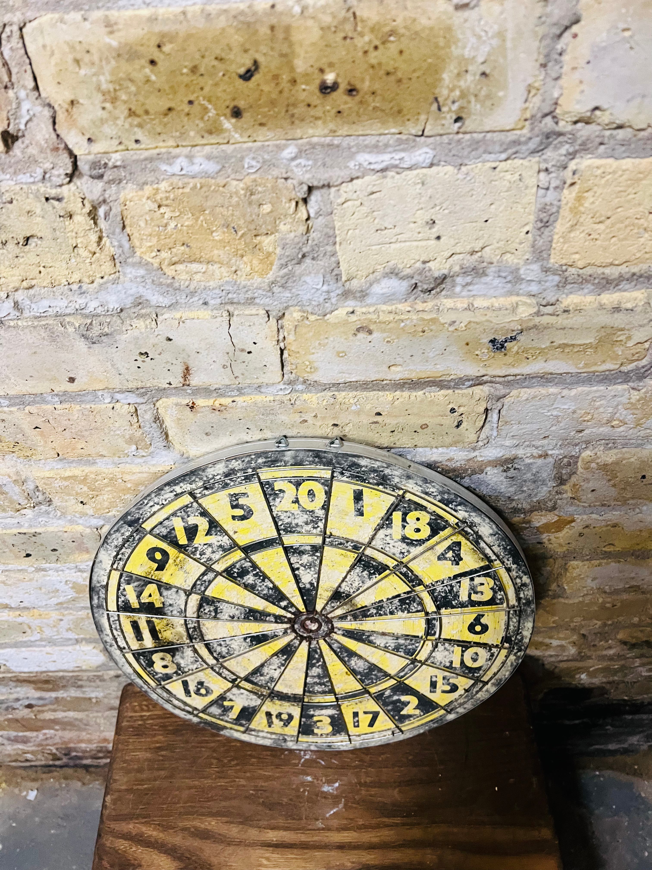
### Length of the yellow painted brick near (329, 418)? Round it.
Roughly 0.20 m

